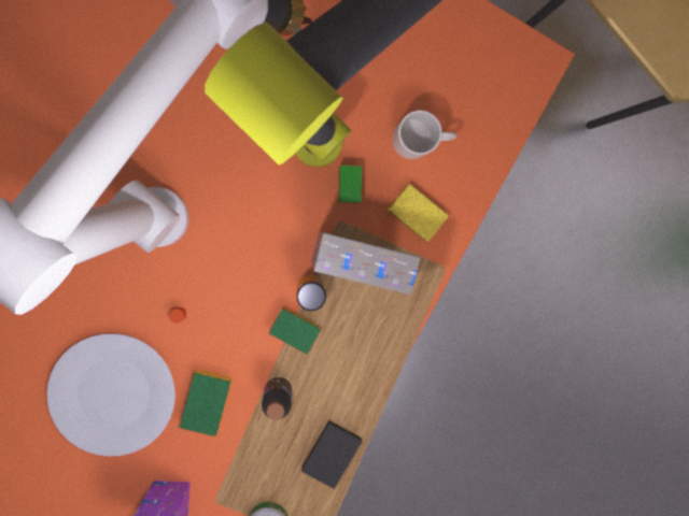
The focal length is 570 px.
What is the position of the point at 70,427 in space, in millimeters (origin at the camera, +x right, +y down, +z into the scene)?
(-531, 329, 1113)

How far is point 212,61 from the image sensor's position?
1104 millimetres

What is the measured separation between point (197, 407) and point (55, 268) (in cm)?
57.3

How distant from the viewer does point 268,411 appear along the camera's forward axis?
1020 millimetres

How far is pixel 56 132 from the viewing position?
3.576 feet

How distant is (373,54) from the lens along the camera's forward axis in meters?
0.503

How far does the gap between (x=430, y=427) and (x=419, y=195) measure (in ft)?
3.488

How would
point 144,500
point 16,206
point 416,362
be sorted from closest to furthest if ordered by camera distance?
point 16,206 < point 144,500 < point 416,362

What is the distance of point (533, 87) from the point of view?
1.155 meters

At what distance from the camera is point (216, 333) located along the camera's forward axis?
3.730ft

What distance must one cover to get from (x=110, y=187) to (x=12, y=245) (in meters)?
0.544

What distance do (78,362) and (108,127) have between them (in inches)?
24.41

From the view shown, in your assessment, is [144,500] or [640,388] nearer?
[144,500]

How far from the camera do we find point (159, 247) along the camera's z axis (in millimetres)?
1118

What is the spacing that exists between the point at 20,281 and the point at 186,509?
723 mm

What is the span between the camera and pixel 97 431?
112.3 centimetres

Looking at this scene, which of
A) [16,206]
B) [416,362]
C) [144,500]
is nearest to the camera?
[16,206]

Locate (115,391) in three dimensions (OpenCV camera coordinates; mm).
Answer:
(-448, 263, 1125)

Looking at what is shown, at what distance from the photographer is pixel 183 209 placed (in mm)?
1084

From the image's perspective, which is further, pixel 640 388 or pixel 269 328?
pixel 640 388

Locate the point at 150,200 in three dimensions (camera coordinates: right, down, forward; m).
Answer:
(-0.327, -0.097, 0.966)

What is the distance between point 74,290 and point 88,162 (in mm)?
548
